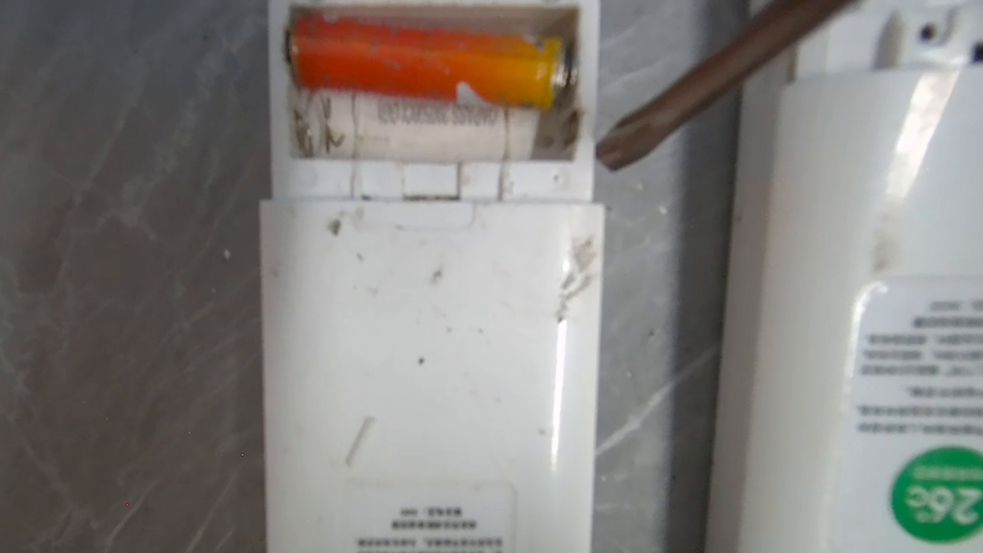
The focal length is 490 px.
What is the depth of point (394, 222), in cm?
7.5
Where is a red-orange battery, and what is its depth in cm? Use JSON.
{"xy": [346, 55], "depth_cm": 7.5}
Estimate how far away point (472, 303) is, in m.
0.076
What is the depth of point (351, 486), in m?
0.079
